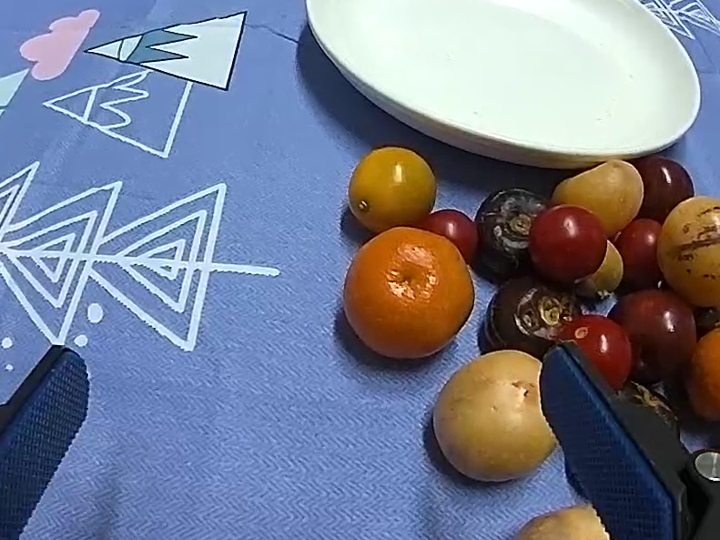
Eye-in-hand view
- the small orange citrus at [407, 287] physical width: 4.6 cm
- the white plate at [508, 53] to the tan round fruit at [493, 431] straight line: 26.2 cm
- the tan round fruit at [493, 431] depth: 15.8 cm
